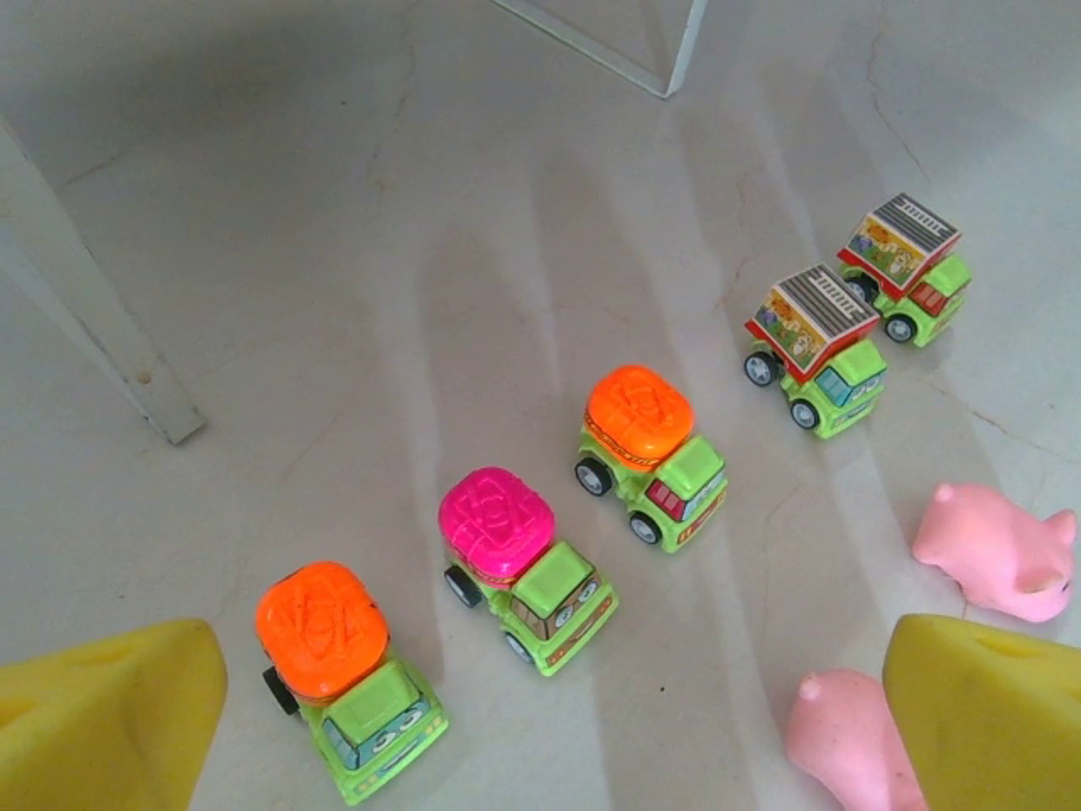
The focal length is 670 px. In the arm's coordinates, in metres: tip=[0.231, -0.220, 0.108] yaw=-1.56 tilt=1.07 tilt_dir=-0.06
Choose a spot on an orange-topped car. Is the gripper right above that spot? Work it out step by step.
Orange-topped car: at (639, 448)
Going straight down, the gripper lands at: (506, 752)
Gap right in the picture ≈ 0.034 m
Gap up in the picture ≈ 0.074 m
Picture right, in the arm's axes = (cos(yaw), sin(yaw)) = (cos(-1.56), sin(-1.56)) = (0.011, -1.000)
Picture up, in the arm's axes = (-sin(yaw), cos(yaw)) = (1.000, 0.011)
Move = gap right * picture right + gap up * picture up = 0.034 * (0.011, -1.000) + 0.074 * (1.000, 0.011) = (0.074, -0.033) m
Target = tip + move = (0.231, -0.220) + (0.074, -0.033) = (0.305, -0.253) m
Distance to move = sqrt(0.074^2 + (-0.033)^2) = 0.081 m
Lined up (within 0.02 m)? 0.081 >= 0.02, so no
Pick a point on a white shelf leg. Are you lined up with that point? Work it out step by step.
White shelf leg: at (61, 277)
Going straight down, the gripper lands at: (506, 752)
Gap right in the picture ≈ -0.106 m
Gap up in the picture ≈ 0.083 m
Picture right, in the arm's axes = (cos(yaw), sin(yaw)) = (cos(-1.56), sin(-1.56)) = (0.011, -1.000)
Picture up, in the arm's axes = (-sin(yaw), cos(yaw)) = (1.000, 0.011)
Move = gap right * picture right + gap up * picture up = -0.106 * (0.011, -1.000) + 0.083 * (1.000, 0.011) = (0.082, 0.107) m
Target = tip + move = (0.231, -0.220) + (0.082, 0.107) = (0.313, -0.113) m
Distance to move = sqrt(0.082^2 + 0.107^2) = 0.135 m
Lined up (within 0.02 m)? 0.135 >= 0.02, so no
